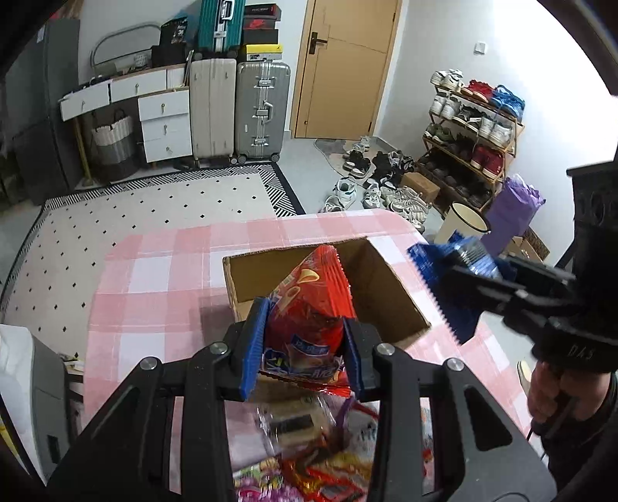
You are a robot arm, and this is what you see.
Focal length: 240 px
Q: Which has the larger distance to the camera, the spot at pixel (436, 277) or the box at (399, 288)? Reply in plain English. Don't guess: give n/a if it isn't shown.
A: Of the spot at pixel (436, 277) and the box at (399, 288), the camera is farther from the box at (399, 288).
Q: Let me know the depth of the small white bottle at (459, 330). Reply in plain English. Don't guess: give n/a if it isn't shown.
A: n/a
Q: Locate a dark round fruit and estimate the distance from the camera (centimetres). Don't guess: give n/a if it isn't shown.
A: n/a
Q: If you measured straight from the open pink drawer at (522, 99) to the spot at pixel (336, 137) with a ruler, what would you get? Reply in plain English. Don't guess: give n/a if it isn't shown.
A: n/a
